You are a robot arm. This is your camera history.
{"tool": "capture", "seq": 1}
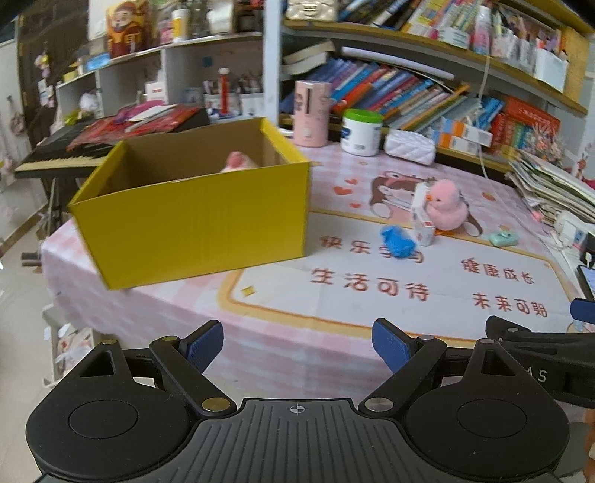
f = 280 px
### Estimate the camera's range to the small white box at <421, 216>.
Approximately 36.8 centimetres.

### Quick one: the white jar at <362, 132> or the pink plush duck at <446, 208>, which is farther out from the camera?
The white jar.

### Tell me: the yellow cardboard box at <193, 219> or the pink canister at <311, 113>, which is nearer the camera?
The yellow cardboard box.

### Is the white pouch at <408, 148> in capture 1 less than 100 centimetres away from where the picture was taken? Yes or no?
Yes.

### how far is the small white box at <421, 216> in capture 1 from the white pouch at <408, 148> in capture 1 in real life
Approximately 31.4 centimetres.

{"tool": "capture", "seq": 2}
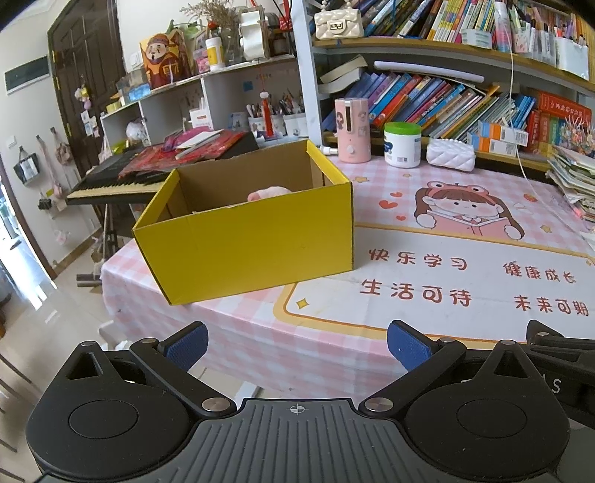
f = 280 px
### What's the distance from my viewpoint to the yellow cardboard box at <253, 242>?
Approximately 29.6 centimetres.

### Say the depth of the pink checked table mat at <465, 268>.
Approximately 32.3 centimetres.

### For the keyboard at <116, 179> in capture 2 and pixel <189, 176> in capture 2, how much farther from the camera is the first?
Approximately 43.7 centimetres.

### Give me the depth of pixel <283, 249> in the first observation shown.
Approximately 31.5 centimetres.

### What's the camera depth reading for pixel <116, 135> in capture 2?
Approximately 118.4 centimetres.

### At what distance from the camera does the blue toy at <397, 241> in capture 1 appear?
Approximately 33.5 centimetres.

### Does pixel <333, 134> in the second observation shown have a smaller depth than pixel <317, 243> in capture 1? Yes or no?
No.

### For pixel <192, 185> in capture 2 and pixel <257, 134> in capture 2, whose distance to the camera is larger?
Pixel <257, 134> in capture 2.

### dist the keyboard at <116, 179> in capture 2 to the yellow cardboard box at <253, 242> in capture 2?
Approximately 93.1 centimetres.

